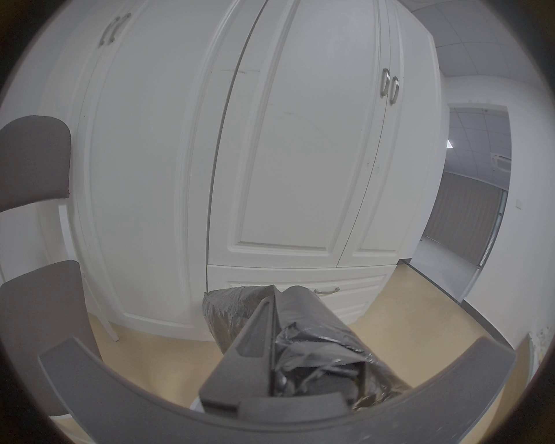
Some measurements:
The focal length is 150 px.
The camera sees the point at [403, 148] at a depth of 14.5 in.
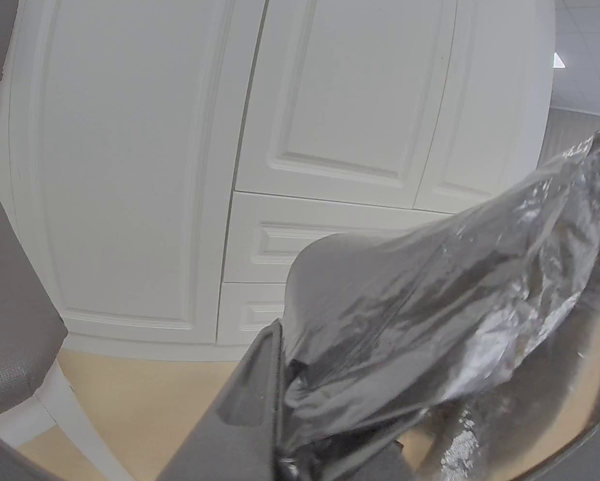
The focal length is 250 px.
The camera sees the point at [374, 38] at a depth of 13.5 in.
